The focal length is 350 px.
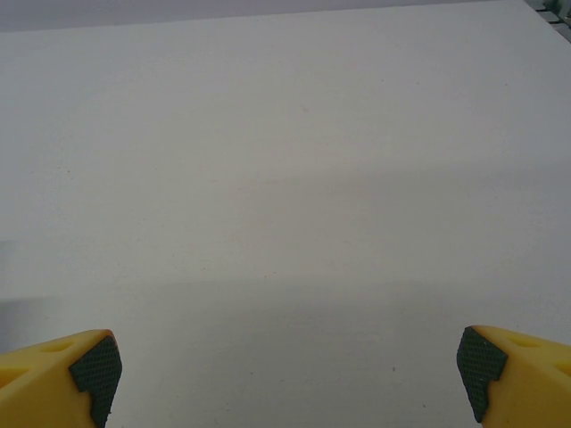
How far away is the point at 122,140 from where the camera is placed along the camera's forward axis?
242mm

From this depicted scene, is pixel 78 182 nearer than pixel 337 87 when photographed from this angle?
Yes

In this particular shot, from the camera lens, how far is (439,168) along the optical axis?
20.1 cm

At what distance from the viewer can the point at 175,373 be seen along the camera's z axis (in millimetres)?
144

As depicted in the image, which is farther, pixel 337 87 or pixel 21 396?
pixel 337 87

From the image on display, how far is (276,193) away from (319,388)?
10.5 cm

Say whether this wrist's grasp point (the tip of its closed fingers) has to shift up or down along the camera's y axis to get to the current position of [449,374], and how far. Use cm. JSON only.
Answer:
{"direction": "down", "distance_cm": 2.8}

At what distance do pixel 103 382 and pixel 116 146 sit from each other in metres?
0.190

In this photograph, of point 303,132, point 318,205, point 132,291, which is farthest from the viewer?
point 303,132

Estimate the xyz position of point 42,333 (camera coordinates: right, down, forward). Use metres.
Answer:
(-0.113, 0.055, 0.159)

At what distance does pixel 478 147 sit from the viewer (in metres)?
0.210

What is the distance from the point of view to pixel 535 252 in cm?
16.5

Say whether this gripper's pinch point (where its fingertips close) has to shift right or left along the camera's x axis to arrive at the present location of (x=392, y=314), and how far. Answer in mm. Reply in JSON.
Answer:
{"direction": "right", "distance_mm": 45}

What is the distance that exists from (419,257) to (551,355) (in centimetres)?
9.7

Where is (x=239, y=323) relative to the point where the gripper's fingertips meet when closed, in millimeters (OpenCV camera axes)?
(-22, 13, 62)

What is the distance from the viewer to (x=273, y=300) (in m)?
0.162

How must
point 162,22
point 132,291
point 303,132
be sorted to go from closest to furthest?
point 132,291 → point 303,132 → point 162,22

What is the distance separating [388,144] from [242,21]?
218 mm

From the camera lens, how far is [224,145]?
23.0 centimetres

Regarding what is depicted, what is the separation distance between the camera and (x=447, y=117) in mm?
229

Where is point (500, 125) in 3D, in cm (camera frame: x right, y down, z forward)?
(13.7, -5.7, 22.2)

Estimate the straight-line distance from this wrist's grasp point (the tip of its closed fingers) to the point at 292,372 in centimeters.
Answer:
5.6

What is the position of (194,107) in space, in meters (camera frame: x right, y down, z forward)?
(-0.069, -0.079, 0.258)

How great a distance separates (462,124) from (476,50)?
10.0 cm

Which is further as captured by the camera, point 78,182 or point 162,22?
point 162,22

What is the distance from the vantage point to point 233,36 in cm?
32.1

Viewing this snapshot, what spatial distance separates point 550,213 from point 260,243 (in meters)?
0.149
